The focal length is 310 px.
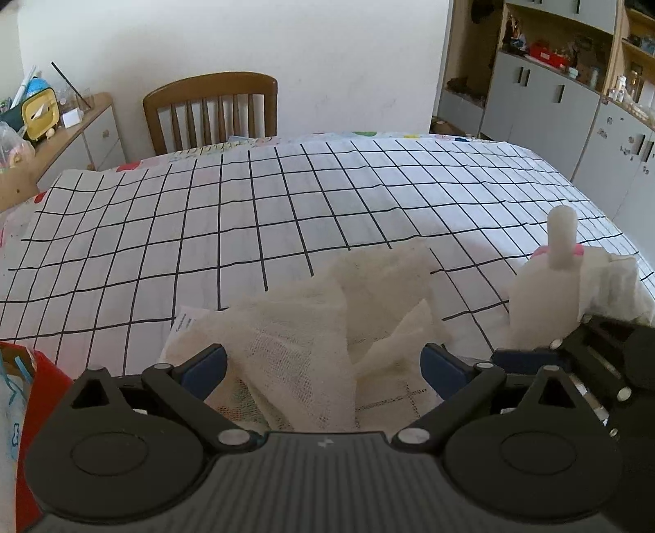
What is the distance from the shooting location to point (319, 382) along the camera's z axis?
0.477 ft

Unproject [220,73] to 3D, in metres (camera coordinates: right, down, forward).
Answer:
(-0.331, -0.631, 0.780)

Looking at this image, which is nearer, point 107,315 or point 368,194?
point 107,315

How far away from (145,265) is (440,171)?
1.284ft

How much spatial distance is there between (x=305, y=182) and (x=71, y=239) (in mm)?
304

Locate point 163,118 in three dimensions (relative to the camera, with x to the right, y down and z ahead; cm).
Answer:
(-56.1, -53.8, 86.1)

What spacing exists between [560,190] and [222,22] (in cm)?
106.7

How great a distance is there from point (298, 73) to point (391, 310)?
1.054 m

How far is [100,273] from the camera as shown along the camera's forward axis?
24.6 cm

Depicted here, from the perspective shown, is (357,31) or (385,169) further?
(357,31)

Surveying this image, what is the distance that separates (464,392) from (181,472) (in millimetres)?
74

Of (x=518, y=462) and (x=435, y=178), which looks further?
(x=435, y=178)

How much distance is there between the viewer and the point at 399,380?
0.190 meters

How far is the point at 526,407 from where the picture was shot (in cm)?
6.1

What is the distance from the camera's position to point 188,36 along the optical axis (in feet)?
2.346

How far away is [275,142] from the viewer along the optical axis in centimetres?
44.3

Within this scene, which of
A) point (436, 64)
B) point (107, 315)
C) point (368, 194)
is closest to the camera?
point (107, 315)

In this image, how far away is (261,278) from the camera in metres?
0.252

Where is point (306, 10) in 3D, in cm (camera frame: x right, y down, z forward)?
(-6.3, -90.7, 76.6)

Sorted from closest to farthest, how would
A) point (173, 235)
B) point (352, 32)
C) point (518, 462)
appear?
1. point (518, 462)
2. point (173, 235)
3. point (352, 32)

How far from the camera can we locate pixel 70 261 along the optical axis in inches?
9.94

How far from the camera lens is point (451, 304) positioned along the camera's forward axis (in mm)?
238

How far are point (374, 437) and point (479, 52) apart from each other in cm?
328.4
